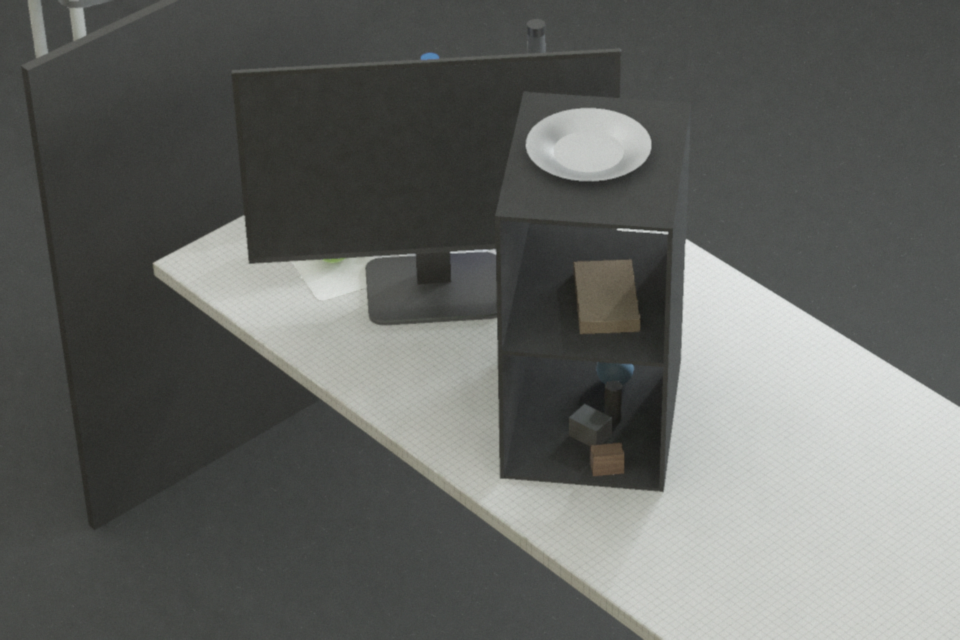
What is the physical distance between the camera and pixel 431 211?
14.104 ft

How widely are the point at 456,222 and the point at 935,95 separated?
7.301 feet

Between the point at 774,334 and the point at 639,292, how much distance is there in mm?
392

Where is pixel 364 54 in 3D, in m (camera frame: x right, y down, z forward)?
(-0.272, -0.625, 6.401)

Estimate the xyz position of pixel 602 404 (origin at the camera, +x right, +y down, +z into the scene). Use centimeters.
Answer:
(18.8, 13.0, 416.9)

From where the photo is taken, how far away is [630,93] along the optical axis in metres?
6.25

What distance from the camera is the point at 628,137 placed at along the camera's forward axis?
3.87 m

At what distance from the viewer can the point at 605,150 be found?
385.5 cm

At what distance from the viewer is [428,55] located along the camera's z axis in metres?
4.52

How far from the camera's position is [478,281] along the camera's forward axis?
14.450 ft

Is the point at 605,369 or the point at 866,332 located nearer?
the point at 605,369

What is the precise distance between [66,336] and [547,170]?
1.36m

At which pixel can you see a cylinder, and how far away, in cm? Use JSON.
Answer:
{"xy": [613, 401], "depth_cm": 410.1}

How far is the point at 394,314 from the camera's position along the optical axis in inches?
170.94

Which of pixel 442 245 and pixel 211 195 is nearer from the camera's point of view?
pixel 442 245

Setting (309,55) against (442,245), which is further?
(309,55)

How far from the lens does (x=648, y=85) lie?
20.602 feet

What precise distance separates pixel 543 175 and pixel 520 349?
26.0 cm

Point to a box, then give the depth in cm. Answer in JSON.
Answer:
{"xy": [606, 297], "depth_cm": 395.2}
